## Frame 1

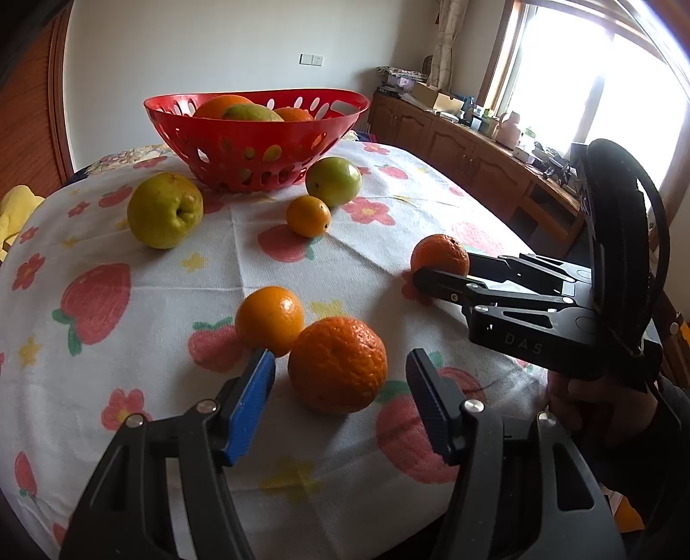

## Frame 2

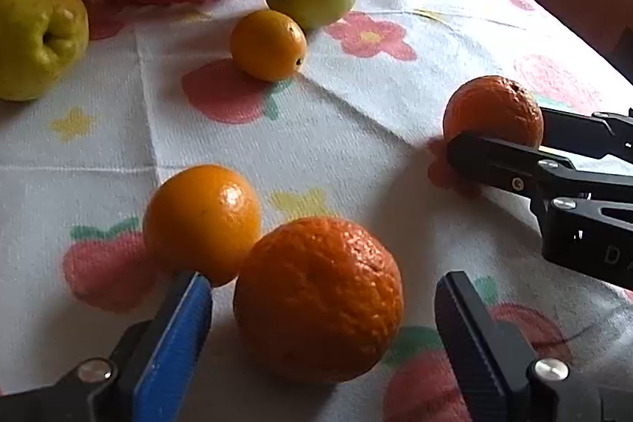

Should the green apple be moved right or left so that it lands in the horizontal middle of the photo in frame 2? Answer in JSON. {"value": "right"}
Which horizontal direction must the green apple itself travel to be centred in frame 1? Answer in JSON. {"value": "right"}
